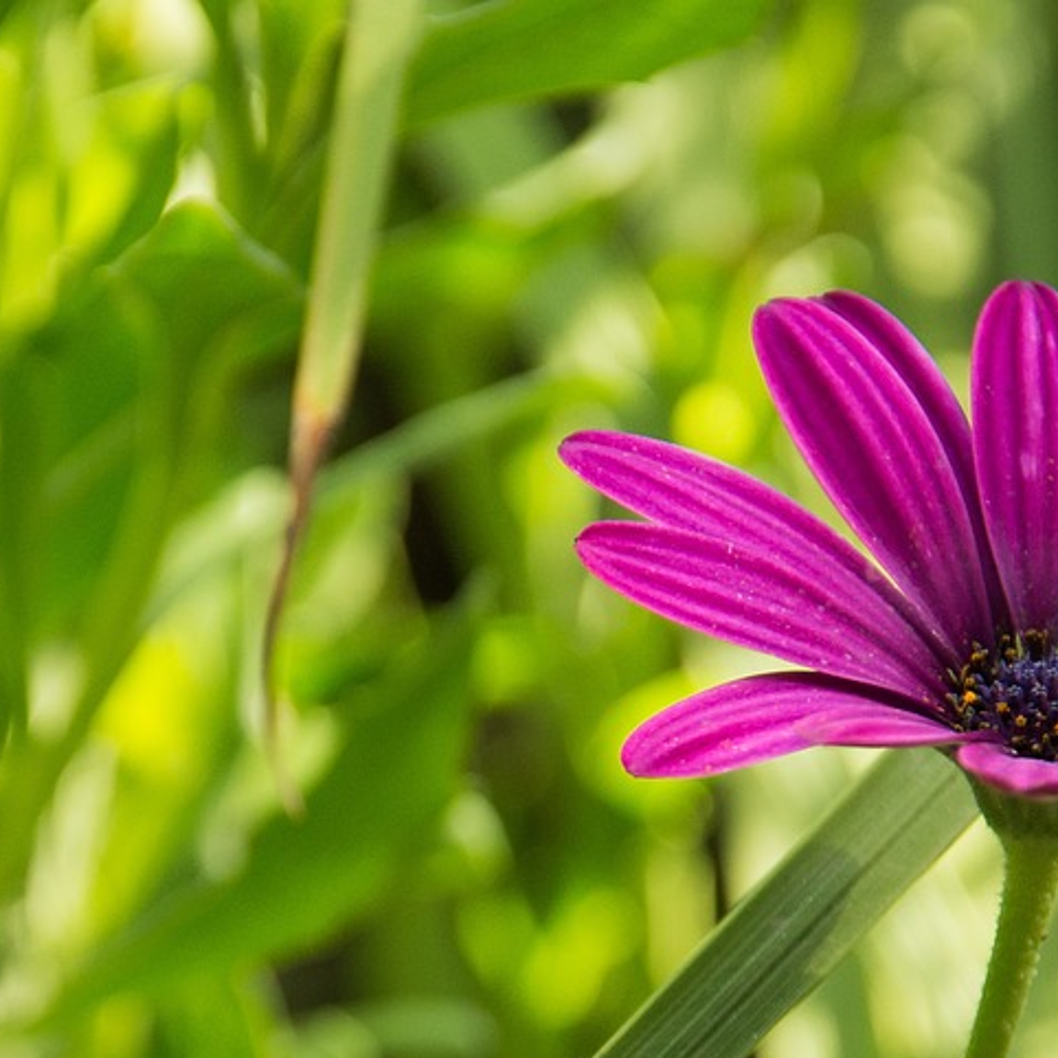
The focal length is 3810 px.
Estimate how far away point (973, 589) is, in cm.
24.8
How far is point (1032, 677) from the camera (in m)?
0.247
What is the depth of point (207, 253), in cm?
28.5
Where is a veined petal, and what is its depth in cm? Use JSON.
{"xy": [764, 600], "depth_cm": 23.3}
